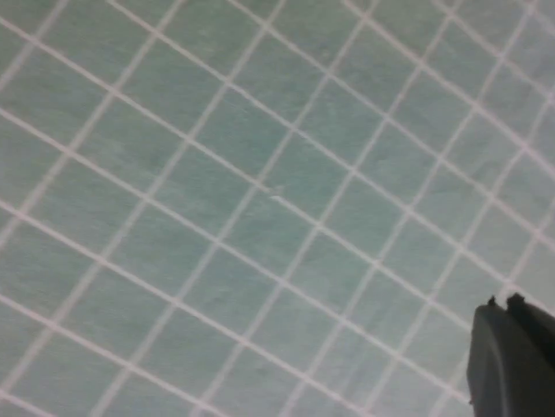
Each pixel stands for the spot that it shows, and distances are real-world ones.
**Question:** Point (26, 260) to point (152, 75), how far?
**Answer:** ~120 millimeters

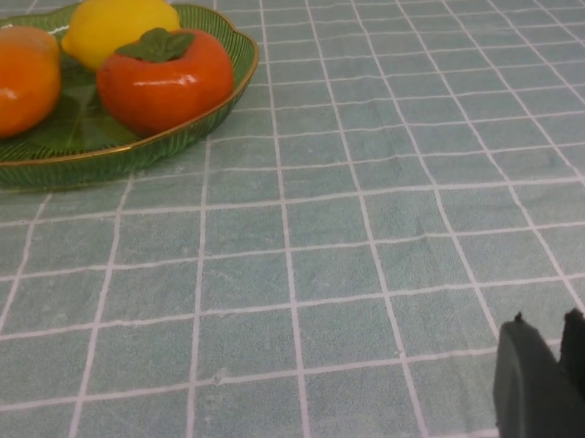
**Question:** Point (562, 58) to point (295, 267), how far?
**Answer:** ~334 millimeters

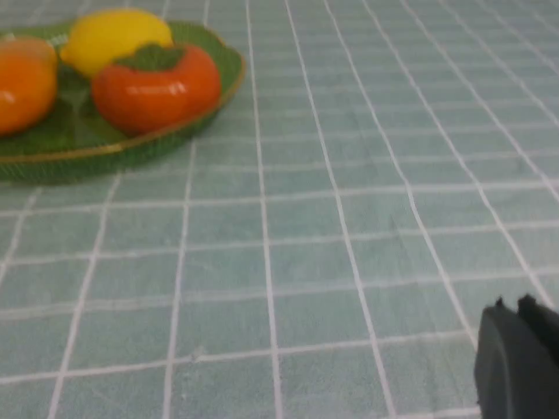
**Question:** Point (97, 186) to point (177, 251), how far?
**Answer:** ~86 millimeters

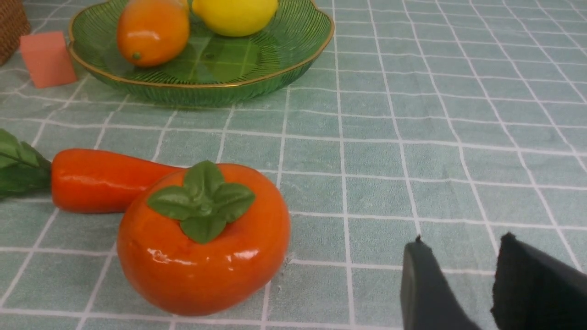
**Question:** Point (403, 221) to point (170, 302), how far?
**Answer:** ~160 millimeters

